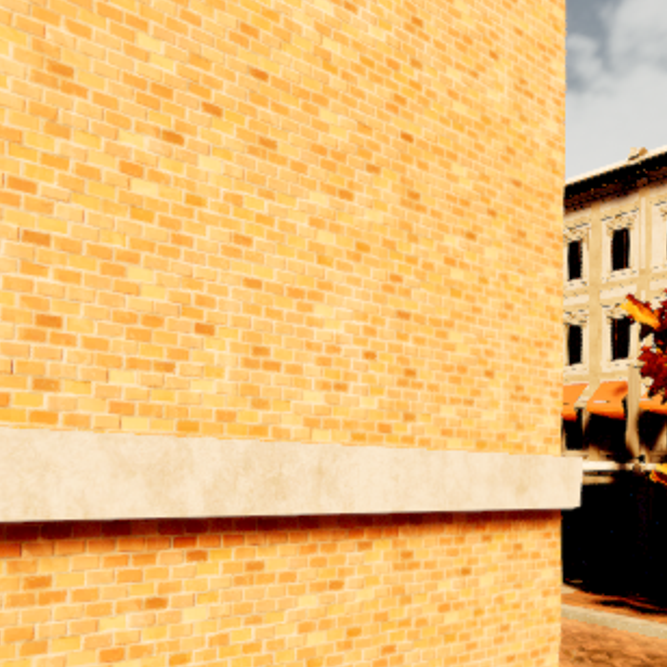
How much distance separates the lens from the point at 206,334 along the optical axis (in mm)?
3553

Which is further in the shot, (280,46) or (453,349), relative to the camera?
(453,349)

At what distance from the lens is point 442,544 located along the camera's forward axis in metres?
4.50

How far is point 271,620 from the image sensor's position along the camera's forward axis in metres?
3.56

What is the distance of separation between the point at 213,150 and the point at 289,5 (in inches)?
42.4

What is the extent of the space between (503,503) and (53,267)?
10.9 feet

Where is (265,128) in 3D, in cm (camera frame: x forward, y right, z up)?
(399, -39, 109)

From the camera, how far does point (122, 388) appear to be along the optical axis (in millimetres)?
3206

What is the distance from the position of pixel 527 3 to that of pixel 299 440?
398 centimetres

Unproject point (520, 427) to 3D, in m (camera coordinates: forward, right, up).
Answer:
(5.19, 1.36, -0.73)

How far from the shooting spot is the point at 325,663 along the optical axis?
3.75 m

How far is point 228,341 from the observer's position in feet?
11.9

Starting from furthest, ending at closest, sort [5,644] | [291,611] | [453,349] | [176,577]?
[453,349]
[291,611]
[176,577]
[5,644]

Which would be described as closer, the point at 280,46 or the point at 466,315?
the point at 280,46

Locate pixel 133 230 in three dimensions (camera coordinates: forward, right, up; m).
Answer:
(3.37, -0.98, 0.48)

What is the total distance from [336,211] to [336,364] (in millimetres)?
912

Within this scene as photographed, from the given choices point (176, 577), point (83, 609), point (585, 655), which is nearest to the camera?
point (83, 609)

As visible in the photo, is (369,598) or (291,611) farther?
(369,598)

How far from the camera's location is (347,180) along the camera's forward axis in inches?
171

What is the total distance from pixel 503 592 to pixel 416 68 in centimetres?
361

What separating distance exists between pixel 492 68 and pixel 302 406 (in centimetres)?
305

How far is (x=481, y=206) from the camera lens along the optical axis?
17.0 feet

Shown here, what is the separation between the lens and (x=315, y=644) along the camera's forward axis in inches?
147
